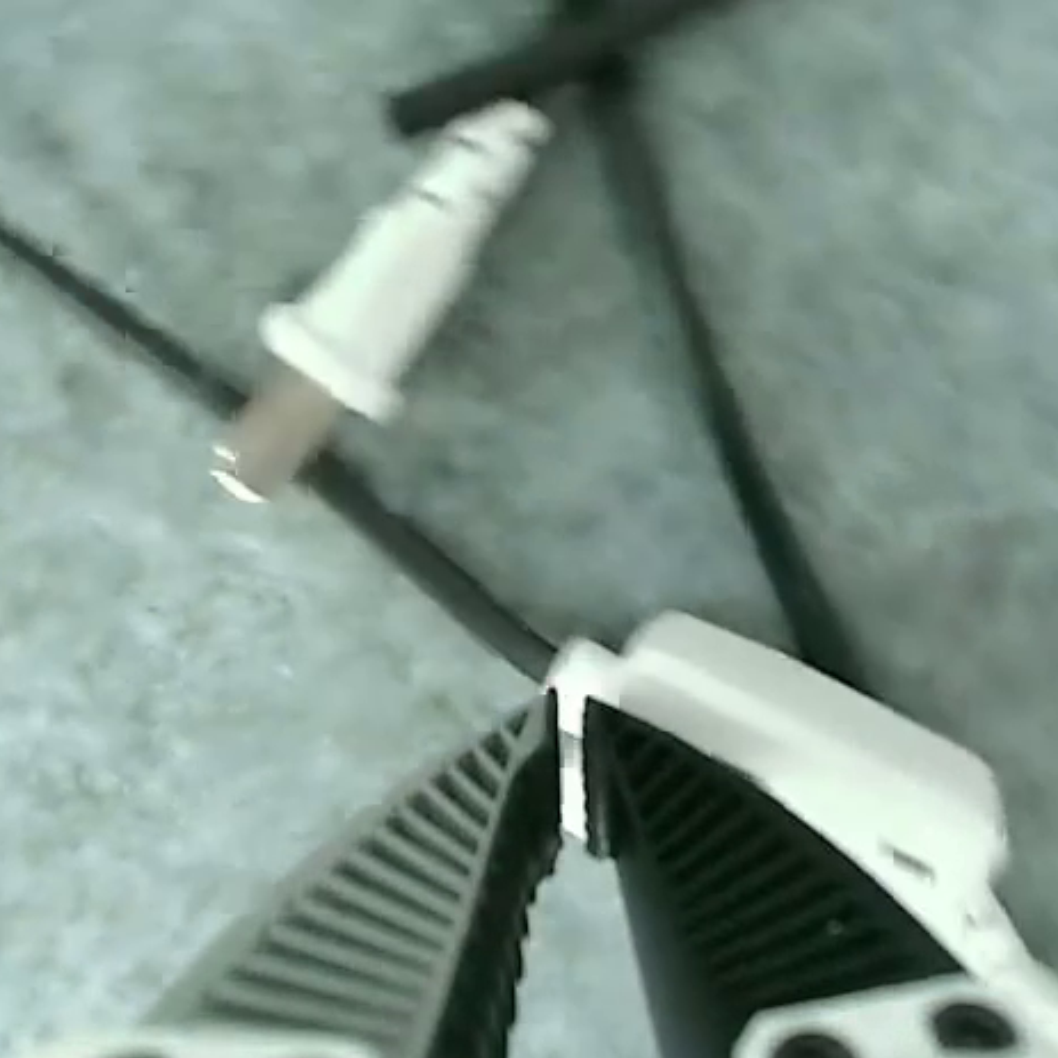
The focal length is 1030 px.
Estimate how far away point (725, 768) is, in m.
0.112
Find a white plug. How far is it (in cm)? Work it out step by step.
Location: (346, 341)
Edge pixels: (253, 500), (466, 116)
Apparent size = √((466 - 253)² + (500 - 116)²) = 439 px
True size ≈ 5.0 cm
Depth = focal length · true size / apparent size = 1030 · 5.0 / 439 = 11.7 cm
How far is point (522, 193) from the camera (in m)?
0.127
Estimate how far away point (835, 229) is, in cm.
12.6
